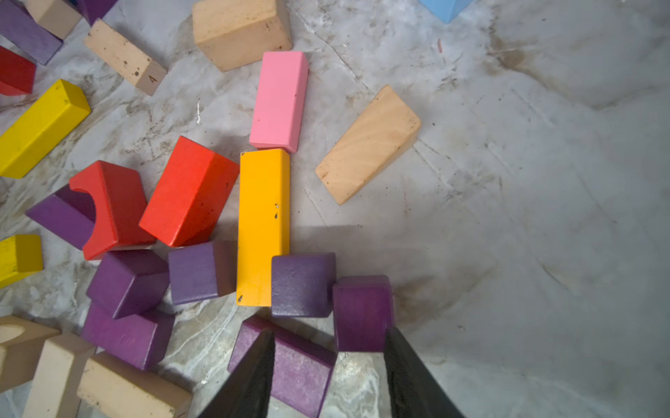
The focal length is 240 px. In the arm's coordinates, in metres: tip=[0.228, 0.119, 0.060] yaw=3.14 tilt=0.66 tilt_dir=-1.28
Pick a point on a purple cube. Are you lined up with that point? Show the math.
Purple cube: pixel (363, 311)
Spot straight below the gripper: (341, 325)
Error right in the image ≈ 0.010 m
Error up in the image ≈ 0.007 m
Image right, in the arm's axes = (cos(yaw), sin(yaw)) = (cos(3.14), sin(3.14)) = (-1.000, 0.002)
Image up, in the arm's axes = (-sin(yaw), cos(yaw)) = (-0.002, -1.000)
Move = error right × image right + error up × image up = 0.010 × (-1.000, 0.002) + 0.007 × (-0.002, -1.000) = (-0.010, -0.007) m
Goal = tip + move = (0.228, 0.119) + (-0.010, -0.007) = (0.218, 0.112) m
Distance to move = √((-0.010)² + (-0.007)²) = 0.012 m
Lined up (within 0.02 m)? 0.012 < 0.02, so yes
